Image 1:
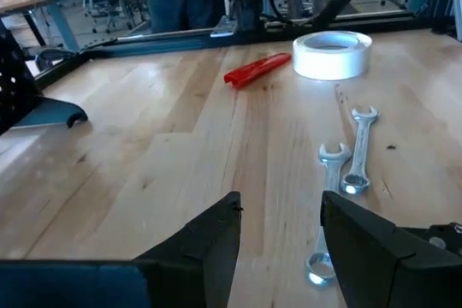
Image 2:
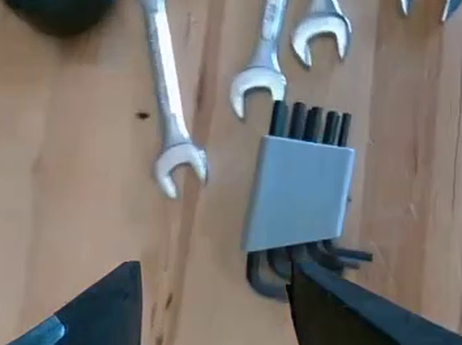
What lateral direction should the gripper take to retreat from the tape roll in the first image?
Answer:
Left
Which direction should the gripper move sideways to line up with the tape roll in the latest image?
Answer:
Left
